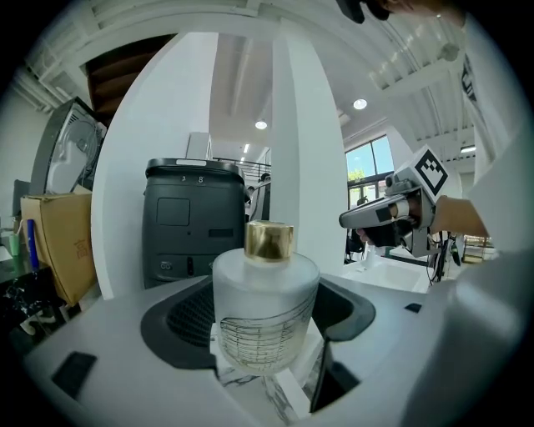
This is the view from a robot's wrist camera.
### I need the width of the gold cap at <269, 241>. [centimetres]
I'd estimate 3.3 cm.

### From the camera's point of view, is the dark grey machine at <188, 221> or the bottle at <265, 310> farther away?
The dark grey machine.

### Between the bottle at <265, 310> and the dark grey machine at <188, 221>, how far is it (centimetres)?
Around 54.0 cm, point to point.

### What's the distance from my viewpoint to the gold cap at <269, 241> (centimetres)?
It's about 8.4 cm away.

